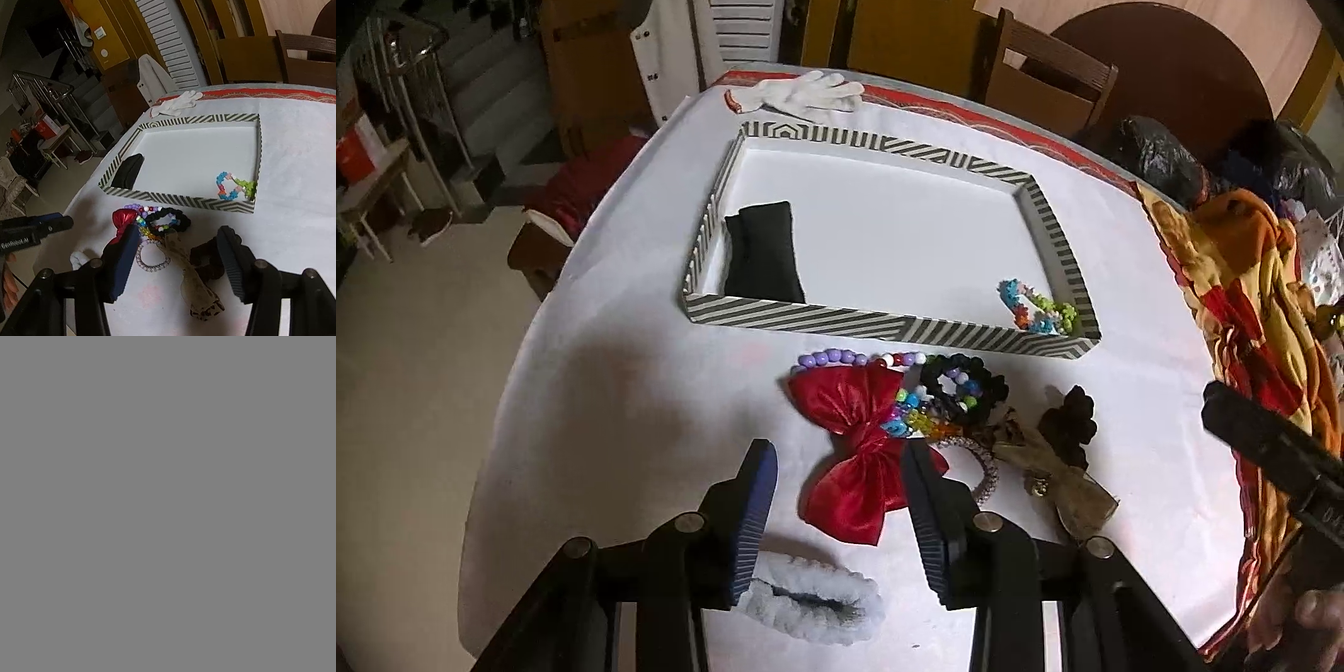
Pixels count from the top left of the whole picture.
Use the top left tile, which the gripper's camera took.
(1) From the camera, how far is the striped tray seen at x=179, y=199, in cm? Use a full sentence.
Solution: The distance from the camera to the striped tray seen at x=179, y=199 is 28.8 cm.
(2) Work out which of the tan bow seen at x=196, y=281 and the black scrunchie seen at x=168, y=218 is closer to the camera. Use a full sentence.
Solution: Of the tan bow seen at x=196, y=281 and the black scrunchie seen at x=168, y=218, nearest the camera position is the tan bow.
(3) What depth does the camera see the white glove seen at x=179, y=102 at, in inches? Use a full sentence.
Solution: The white glove seen at x=179, y=102 is at a depth of 22.5 in.
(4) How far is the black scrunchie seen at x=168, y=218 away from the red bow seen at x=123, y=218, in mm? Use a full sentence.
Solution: The actual distance between the black scrunchie seen at x=168, y=218 and the red bow seen at x=123, y=218 is close to 81 mm.
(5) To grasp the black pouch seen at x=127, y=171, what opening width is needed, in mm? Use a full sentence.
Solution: The black pouch seen at x=127, y=171 is roughly 47 mm across.
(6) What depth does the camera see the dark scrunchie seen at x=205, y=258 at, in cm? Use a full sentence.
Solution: The distance from the camera to the dark scrunchie seen at x=205, y=258 is 23.2 cm.
